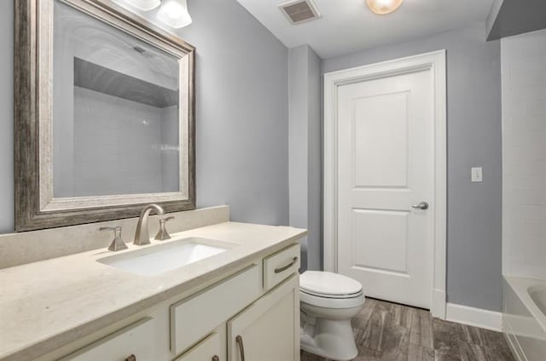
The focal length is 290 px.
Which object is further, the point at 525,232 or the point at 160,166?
the point at 525,232

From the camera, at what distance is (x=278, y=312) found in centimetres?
119

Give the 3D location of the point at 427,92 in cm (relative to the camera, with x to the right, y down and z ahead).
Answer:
(124, -71, 229)

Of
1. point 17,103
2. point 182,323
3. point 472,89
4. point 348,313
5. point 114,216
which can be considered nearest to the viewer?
point 182,323

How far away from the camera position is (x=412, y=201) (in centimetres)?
236

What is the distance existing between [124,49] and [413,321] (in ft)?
8.19

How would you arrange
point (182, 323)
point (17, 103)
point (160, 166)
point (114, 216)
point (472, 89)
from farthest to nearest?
point (472, 89) > point (160, 166) > point (114, 216) > point (17, 103) > point (182, 323)

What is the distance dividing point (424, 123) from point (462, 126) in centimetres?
27

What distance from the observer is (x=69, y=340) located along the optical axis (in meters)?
0.50

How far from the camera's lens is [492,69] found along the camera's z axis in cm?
205

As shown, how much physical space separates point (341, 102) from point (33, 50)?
7.42 feet

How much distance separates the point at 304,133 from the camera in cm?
241

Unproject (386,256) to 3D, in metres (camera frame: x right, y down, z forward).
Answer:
(0.98, 0.66, 2.48)

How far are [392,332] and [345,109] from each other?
6.03 ft

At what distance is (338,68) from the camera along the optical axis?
8.65ft

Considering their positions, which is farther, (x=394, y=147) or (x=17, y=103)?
(x=394, y=147)

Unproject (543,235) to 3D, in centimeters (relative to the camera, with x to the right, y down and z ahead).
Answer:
(177, 36, 187)

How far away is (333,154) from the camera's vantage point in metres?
2.65

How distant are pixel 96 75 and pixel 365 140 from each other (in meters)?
2.08

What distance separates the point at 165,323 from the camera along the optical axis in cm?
70

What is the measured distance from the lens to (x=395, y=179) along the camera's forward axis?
242 centimetres

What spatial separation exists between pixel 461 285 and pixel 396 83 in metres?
1.67

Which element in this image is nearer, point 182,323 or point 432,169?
point 182,323
